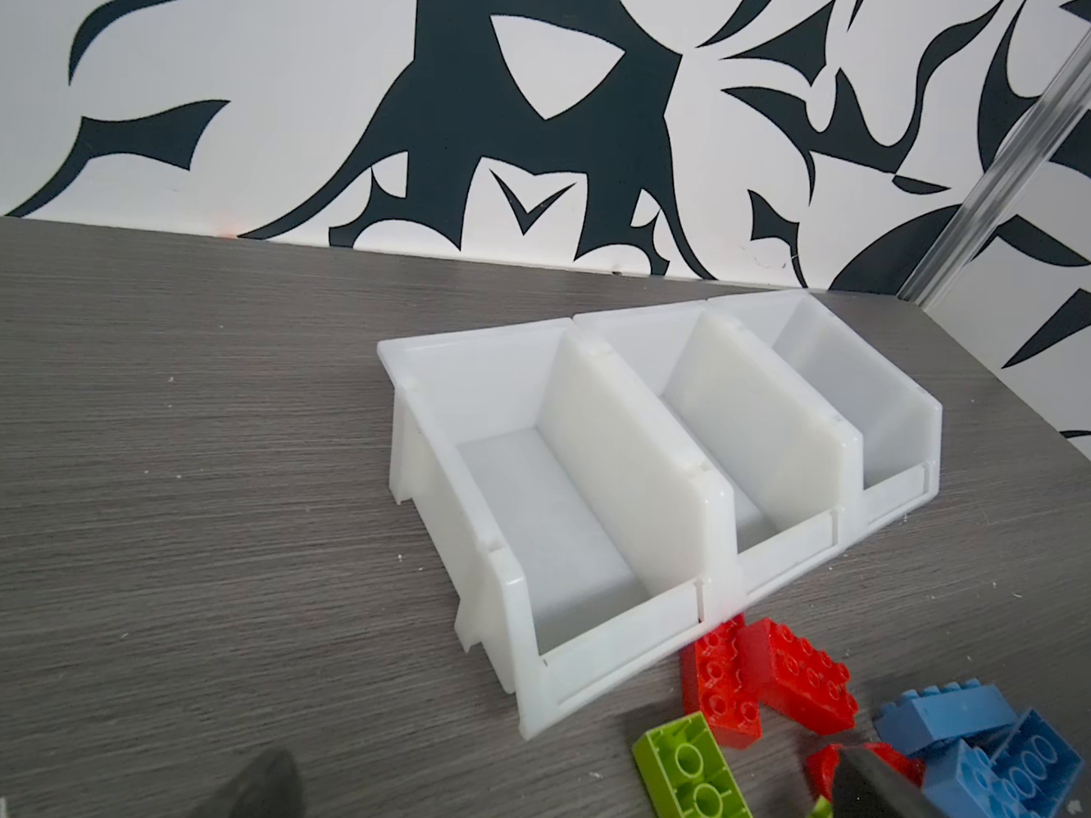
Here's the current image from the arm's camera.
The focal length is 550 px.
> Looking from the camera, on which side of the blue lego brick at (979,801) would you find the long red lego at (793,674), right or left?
left
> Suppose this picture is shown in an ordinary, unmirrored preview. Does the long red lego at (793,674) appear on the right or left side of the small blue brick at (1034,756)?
left
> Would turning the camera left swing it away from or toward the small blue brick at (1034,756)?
away from
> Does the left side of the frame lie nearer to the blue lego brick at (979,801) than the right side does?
no
